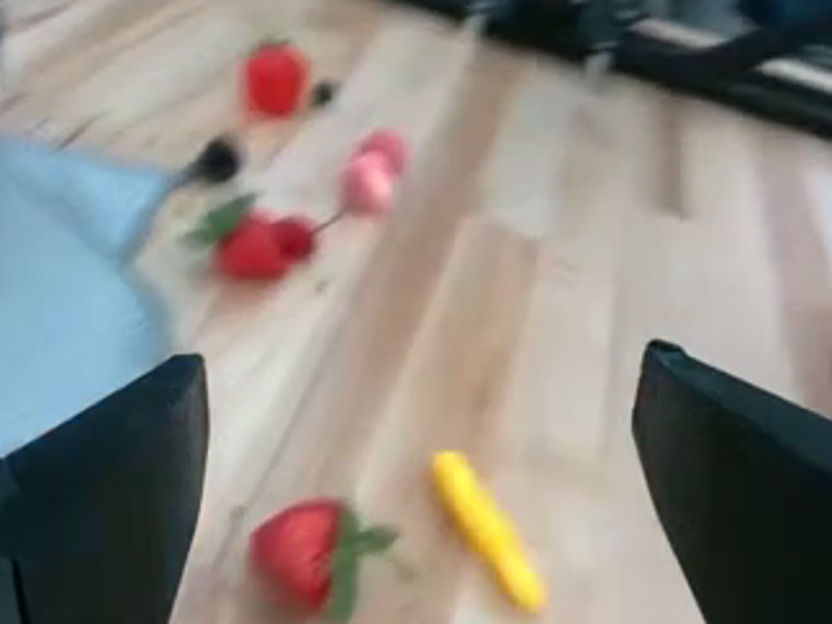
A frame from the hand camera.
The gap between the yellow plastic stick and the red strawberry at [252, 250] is 0.11 meters.
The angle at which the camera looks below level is 39°.
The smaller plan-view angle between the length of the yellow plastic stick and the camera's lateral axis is 57°.
